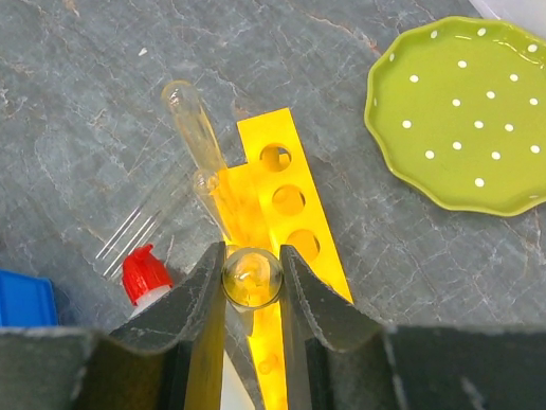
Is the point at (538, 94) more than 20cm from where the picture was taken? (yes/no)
yes
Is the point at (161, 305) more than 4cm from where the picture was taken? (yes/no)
yes
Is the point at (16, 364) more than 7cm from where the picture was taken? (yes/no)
no
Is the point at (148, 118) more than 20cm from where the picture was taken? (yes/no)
yes
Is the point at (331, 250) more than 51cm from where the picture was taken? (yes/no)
no
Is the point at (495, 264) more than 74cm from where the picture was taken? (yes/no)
no
